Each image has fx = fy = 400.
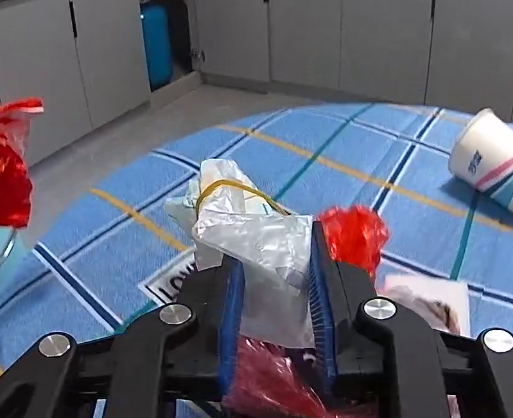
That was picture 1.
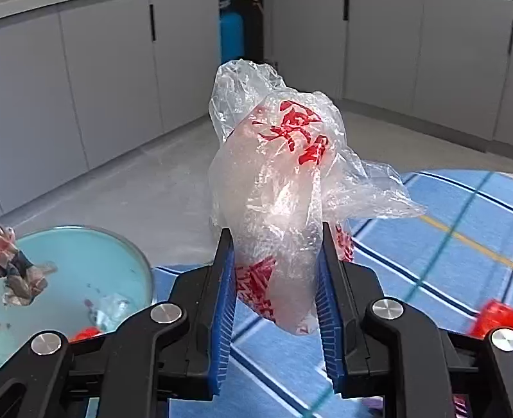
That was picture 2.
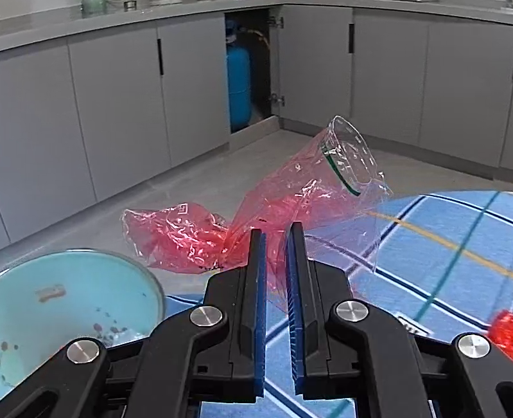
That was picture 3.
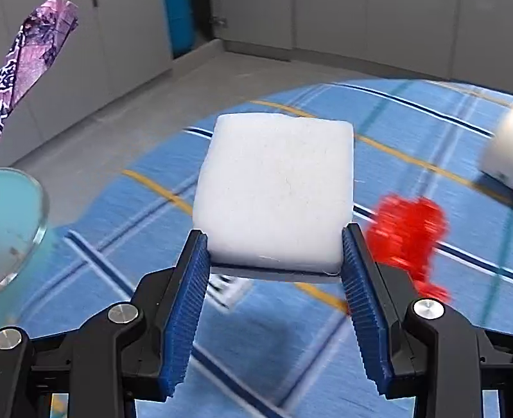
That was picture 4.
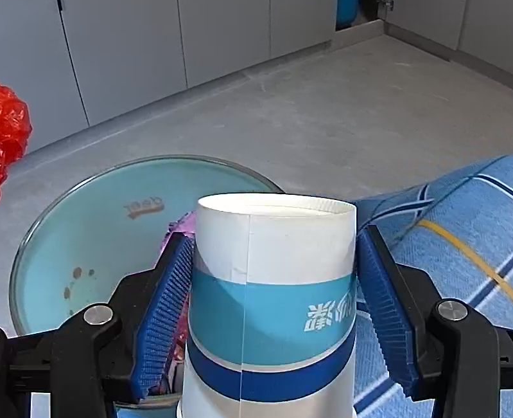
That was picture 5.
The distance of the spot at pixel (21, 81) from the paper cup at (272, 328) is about 1.213 m.
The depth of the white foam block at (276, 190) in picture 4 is 0.129 m.
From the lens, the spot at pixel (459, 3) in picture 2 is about 1.360 m away.
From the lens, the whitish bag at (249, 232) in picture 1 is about 0.114 m away.
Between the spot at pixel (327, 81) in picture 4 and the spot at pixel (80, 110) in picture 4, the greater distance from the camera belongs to the spot at pixel (327, 81) in picture 4.
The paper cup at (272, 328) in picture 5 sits 0.097 m from the camera.
